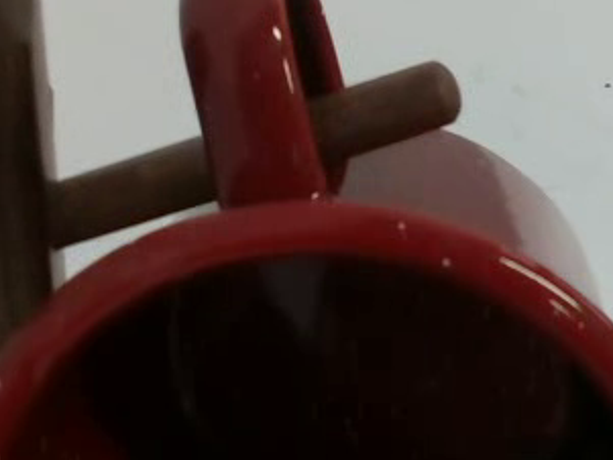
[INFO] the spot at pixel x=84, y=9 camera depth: 22.4 inches.
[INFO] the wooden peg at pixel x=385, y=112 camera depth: 6.6 inches.
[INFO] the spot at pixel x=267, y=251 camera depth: 5.3 inches.
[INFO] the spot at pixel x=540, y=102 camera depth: 22.8 inches.
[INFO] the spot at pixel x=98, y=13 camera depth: 22.4 inches.
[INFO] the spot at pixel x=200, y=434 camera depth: 8.2 inches.
